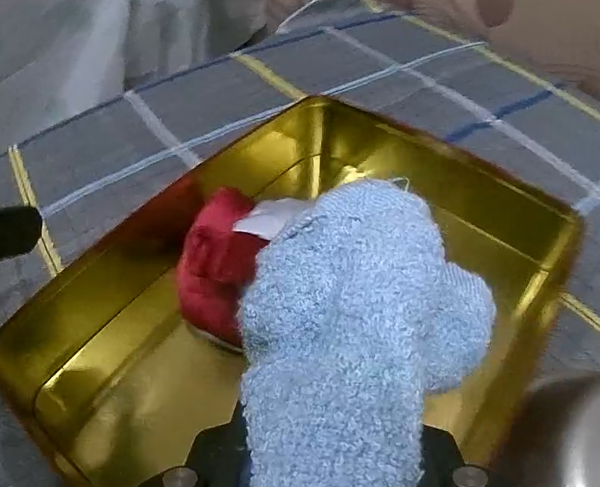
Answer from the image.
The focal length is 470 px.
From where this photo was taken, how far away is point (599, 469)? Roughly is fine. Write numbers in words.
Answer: one hundred twenty-nine millimetres
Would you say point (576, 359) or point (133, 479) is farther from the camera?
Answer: point (576, 359)
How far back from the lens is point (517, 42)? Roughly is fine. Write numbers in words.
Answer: four hundred twenty-nine millimetres
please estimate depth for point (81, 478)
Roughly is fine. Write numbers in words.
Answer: one hundred fifty-eight millimetres
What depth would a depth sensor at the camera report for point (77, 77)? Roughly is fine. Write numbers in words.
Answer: six hundred seventy-six millimetres
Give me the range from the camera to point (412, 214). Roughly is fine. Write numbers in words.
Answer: one hundred eleven millimetres
